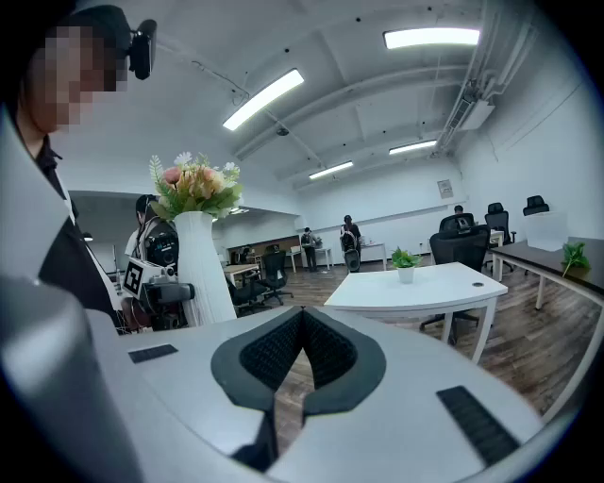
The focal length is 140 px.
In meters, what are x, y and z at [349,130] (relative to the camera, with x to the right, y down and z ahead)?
(1.172, -2.689, 2.973)

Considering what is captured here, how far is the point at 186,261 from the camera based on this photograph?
20.3 cm

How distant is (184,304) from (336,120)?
3.835 m

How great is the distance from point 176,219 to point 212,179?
0.101 m

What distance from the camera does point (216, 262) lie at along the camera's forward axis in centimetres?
23.5

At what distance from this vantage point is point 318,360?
0.263ft

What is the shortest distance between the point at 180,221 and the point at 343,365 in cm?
30.7

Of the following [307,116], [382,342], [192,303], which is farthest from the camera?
[307,116]

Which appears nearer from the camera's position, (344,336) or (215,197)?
(344,336)

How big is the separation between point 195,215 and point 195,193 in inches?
1.55

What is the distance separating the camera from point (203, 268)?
21.0cm

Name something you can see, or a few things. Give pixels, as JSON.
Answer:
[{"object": "small wall sign", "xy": [444, 189]}]

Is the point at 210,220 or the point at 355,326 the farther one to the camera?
the point at 210,220

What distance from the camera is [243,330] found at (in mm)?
69

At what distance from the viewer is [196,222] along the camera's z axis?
8.82 inches

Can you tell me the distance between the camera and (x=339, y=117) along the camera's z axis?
2.566 m

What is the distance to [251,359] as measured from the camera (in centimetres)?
5.6

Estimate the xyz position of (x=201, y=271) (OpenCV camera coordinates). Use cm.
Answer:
(-17.0, 5.6, 20.6)
